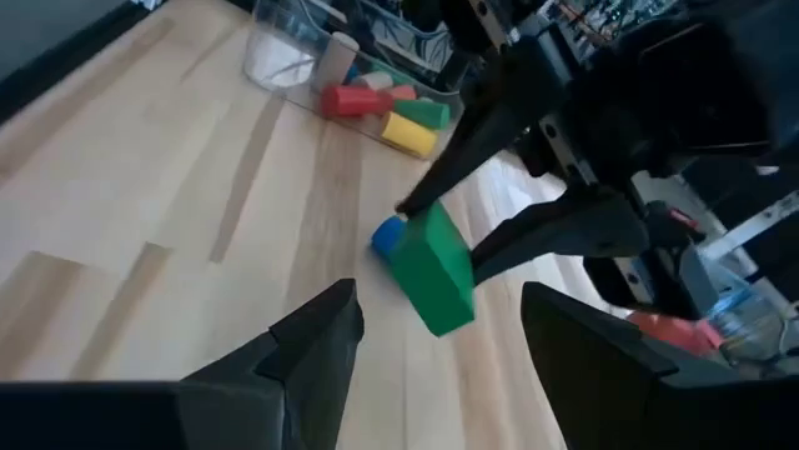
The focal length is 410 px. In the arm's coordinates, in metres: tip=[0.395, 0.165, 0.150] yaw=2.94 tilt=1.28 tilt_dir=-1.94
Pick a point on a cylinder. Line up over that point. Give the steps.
Cylinder: pixel (337, 60)
Where the gripper would land: (430, 312)
Offset right in the picture ≈ -0.045 m
Offset up in the picture ≈ 0.361 m
Picture right, in the arm's axes = (cos(yaw), sin(yaw)) = (cos(2.94), sin(2.94)) = (-0.980, 0.200)
Picture up, in the arm's axes = (-sin(yaw), cos(yaw)) = (-0.200, -0.980)
Move = offset right × picture right + offset up × picture up = -0.045 × (-0.980, 0.200) + 0.361 × (-0.200, -0.980) = (-0.028, -0.363) m
Target = tip + move = (0.395, 0.165) + (-0.028, -0.363) = (0.367, -0.198) m
Length of the move = √((-0.028)² + (-0.363)²) = 0.364 m
Already lined up (within 0.02 m)? 0.364 ≥ 0.02, so no
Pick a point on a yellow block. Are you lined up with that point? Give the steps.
Yellow block: pixel (406, 133)
Where the gripper would land: (430, 312)
Offset right in the picture ≈ 0.053 m (measured in the arm's xy plane; from this camera angle, the point appears left of the landing spot)
Offset up in the picture ≈ 0.346 m
Picture right, in the arm's axes = (cos(yaw), sin(yaw)) = (cos(2.94), sin(2.94)) = (-0.980, 0.200)
Picture up, in the arm's axes = (-sin(yaw), cos(yaw)) = (-0.200, -0.980)
Move = offset right × picture right + offset up × picture up = 0.053 × (-0.980, 0.200) + 0.346 × (-0.200, -0.980) = (-0.121, -0.328) m
Target = tip + move = (0.395, 0.165) + (-0.121, -0.328) = (0.274, -0.163) m
Length of the move = √((-0.121)² + (-0.328)²) = 0.350 m
Lined up (within 0.02 m)? 0.350 ≥ 0.02, so no
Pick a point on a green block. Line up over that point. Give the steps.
Green block: pixel (428, 113)
Where the gripper would land: (430, 312)
Offset right in the picture ≈ 0.068 m
Offset up in the picture ≈ 0.366 m
Picture right, in the arm's axes = (cos(yaw), sin(yaw)) = (cos(2.94), sin(2.94)) = (-0.980, 0.200)
Picture up, in the arm's axes = (-sin(yaw), cos(yaw)) = (-0.200, -0.980)
Move = offset right × picture right + offset up × picture up = 0.068 × (-0.980, 0.200) + 0.366 × (-0.200, -0.980) = (-0.140, -0.345) m
Target = tip + move = (0.395, 0.165) + (-0.140, -0.345) = (0.255, -0.180) m
Length of the move = √((-0.140)² + (-0.345)²) = 0.372 m
Already lined up (within 0.02 m)? 0.372 ≥ 0.02, so no
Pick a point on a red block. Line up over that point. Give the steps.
Red block: pixel (347, 100)
Where the gripper would land: (430, 312)
Offset right in the picture ≈ -0.020 m
Offset up in the picture ≈ 0.346 m
Picture right, in the arm's axes = (cos(yaw), sin(yaw)) = (cos(2.94), sin(2.94)) = (-0.980, 0.200)
Picture up, in the arm's axes = (-sin(yaw), cos(yaw)) = (-0.200, -0.980)
Move = offset right × picture right + offset up × picture up = -0.020 × (-0.980, 0.200) + 0.346 × (-0.200, -0.980) = (-0.050, -0.343) m
Target = tip + move = (0.395, 0.165) + (-0.050, -0.343) = (0.345, -0.178) m
Length of the move = √((-0.050)² + (-0.343)²) = 0.347 m
Already lined up (within 0.02 m)? 0.347 ≥ 0.02, so no
